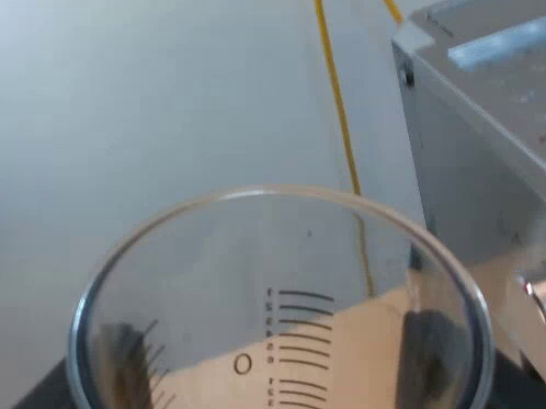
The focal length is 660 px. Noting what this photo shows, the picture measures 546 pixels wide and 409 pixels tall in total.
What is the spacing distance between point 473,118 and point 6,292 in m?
0.953

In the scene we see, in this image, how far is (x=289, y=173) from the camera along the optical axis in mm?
1078

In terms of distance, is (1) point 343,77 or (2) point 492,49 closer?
(2) point 492,49

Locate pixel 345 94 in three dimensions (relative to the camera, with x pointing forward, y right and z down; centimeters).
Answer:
(102.5, 11.1, -16.8)

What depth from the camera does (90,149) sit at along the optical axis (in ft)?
3.240

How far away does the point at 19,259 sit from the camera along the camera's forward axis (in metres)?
1.045

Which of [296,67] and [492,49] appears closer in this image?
[492,49]

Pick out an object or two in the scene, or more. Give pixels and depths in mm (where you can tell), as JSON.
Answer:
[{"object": "yellow cables", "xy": [333, 81]}, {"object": "silver metal espresso machine", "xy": [509, 103]}, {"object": "white wall", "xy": [114, 103], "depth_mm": 961}]

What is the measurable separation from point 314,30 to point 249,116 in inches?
6.22

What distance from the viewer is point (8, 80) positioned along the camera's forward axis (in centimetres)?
91.1

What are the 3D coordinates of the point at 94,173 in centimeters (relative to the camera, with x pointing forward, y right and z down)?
(100.7, -27.1, -4.7)

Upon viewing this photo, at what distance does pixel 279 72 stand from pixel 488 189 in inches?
28.94

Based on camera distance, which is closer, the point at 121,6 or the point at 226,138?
the point at 121,6

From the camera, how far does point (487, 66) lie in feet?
0.994

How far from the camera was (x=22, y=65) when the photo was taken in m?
0.906

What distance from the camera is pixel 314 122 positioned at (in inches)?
41.08

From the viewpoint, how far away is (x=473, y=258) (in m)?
0.343

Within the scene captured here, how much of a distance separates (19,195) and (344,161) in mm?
511
